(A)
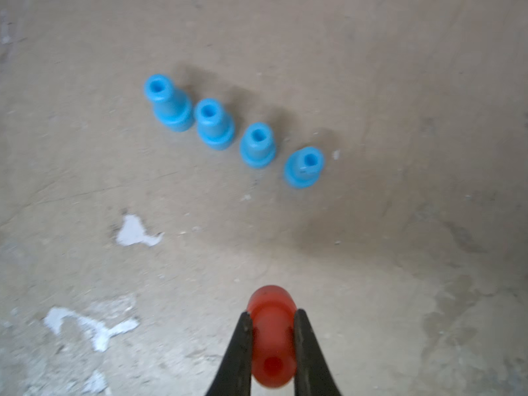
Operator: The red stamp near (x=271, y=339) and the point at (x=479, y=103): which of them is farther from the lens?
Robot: point at (x=479, y=103)
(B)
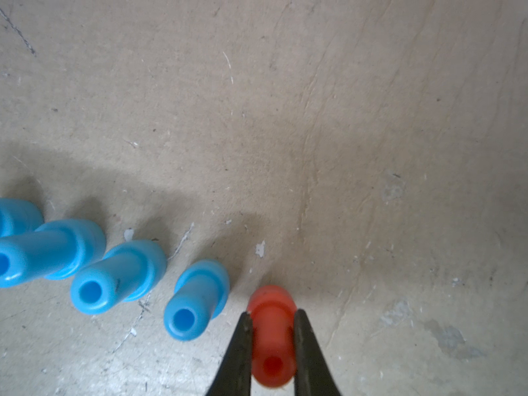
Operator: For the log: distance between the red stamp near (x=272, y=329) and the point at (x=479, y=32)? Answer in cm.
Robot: 20.6
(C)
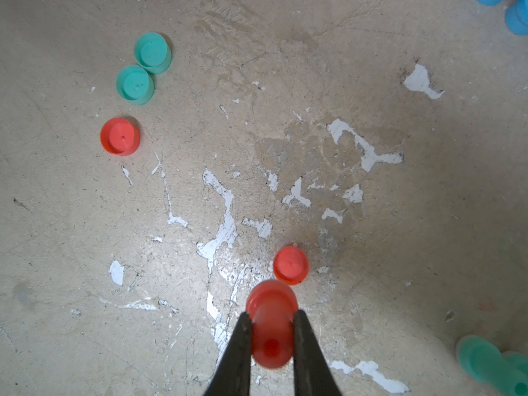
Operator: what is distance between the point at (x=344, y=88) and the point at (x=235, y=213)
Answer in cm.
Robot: 12.4
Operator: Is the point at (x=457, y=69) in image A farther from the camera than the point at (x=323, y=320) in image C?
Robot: Yes.
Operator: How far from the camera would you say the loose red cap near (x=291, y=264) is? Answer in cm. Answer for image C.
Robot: 16.8
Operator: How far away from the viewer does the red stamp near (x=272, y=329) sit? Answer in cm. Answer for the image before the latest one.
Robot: 8.6
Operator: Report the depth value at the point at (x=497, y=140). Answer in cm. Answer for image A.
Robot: 19.3
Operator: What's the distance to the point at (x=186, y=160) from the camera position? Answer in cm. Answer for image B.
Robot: 12.6
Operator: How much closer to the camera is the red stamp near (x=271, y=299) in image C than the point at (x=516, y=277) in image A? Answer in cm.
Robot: 8.3
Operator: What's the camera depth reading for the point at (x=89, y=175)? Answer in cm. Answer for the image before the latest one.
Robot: 12.3
